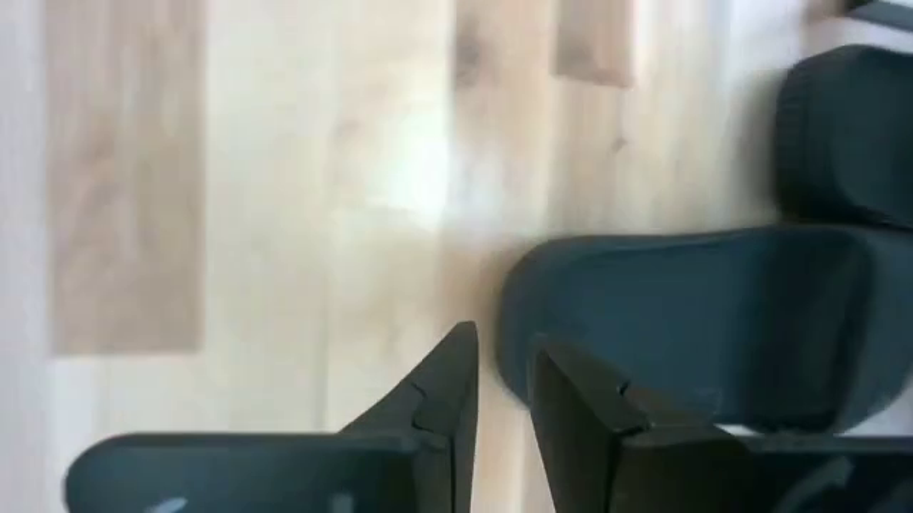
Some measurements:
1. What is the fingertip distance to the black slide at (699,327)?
13.1 cm from the fingertips.
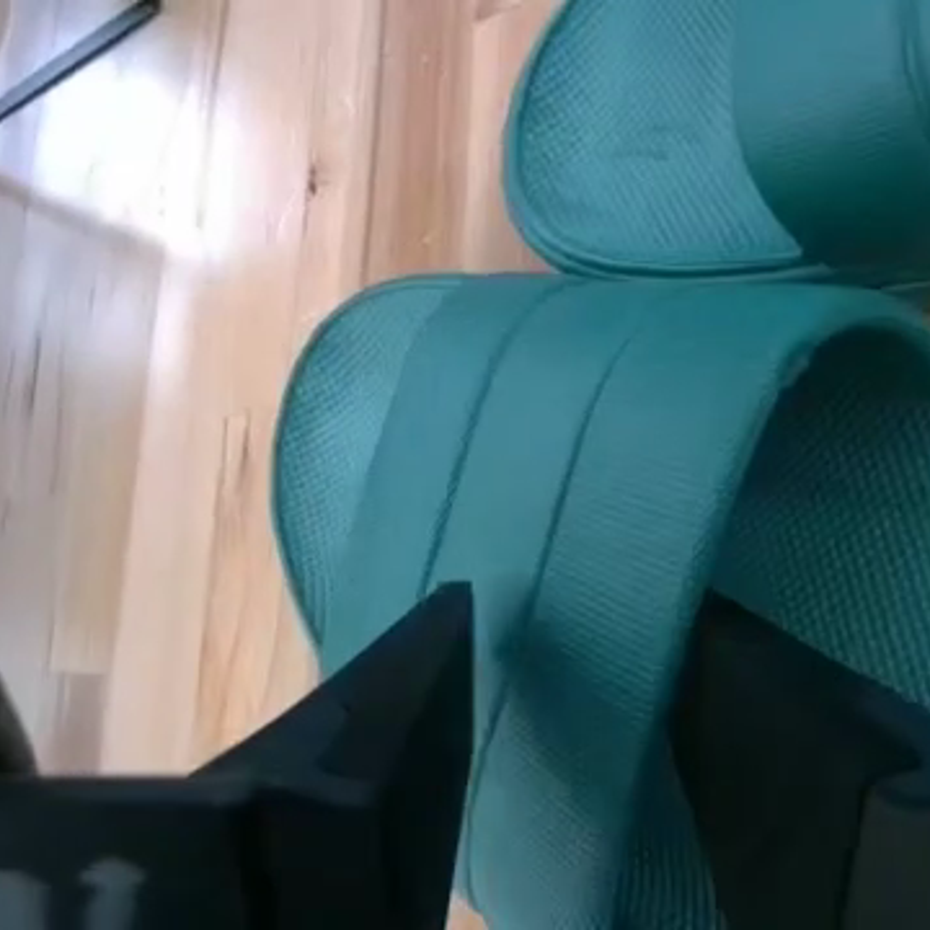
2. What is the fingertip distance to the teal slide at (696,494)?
2.8 cm from the fingertips.
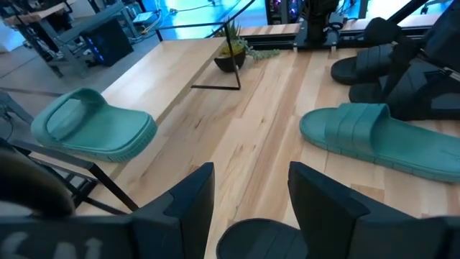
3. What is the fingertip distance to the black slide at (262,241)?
22.9 cm from the fingertips.
